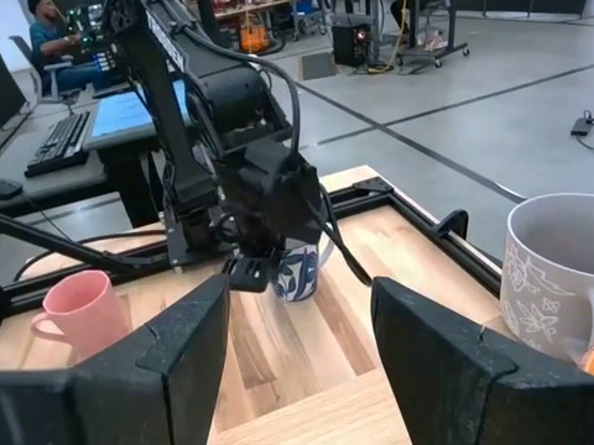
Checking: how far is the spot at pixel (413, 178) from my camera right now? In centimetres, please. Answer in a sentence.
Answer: The distance from the camera to the spot at pixel (413, 178) is 299.8 centimetres.
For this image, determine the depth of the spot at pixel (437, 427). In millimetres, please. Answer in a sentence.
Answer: From where the picture was taken, the spot at pixel (437, 427) is about 75 millimetres away.
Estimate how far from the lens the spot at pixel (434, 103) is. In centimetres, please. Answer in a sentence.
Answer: The spot at pixel (434, 103) has a depth from the camera of 437.8 centimetres.
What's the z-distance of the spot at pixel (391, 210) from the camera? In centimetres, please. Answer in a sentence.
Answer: The camera is separated from the spot at pixel (391, 210) by 80.5 centimetres.
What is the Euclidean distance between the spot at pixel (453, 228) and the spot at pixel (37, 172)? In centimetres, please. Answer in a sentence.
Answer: Taking depth into account, the spot at pixel (453, 228) and the spot at pixel (37, 172) are 103.3 centimetres apart.
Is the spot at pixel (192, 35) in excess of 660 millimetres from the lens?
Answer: Nope.
